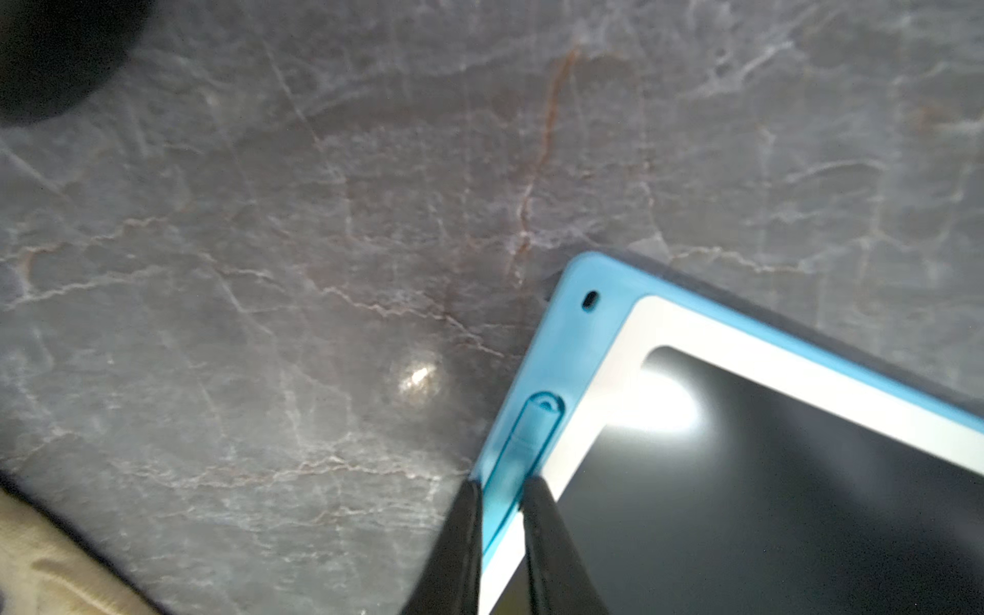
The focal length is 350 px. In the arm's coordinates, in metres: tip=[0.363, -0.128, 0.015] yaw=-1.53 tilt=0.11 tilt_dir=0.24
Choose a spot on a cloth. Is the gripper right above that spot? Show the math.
Cloth: pixel (90, 588)
Where the gripper would land: (493, 497)
Error right in the picture ≈ -0.140 m
Error up in the picture ≈ -0.048 m
Picture right, in the arm's axes = (cos(yaw), sin(yaw)) = (cos(-1.53), sin(-1.53)) = (0.041, -0.999)
Picture up, in the arm's axes = (-sin(yaw), cos(yaw)) = (0.999, 0.041)
Move = error right × picture right + error up × picture up = -0.140 × (0.041, -0.999) + (-0.048) × (0.999, 0.041) = (-0.054, 0.138) m
Target = tip + move = (0.363, -0.128) + (-0.054, 0.138) = (0.309, 0.010) m
Length of the move = √((-0.054)² + 0.138²) = 0.148 m
Lined up (within 0.02 m)? 0.148 ≥ 0.02, so no
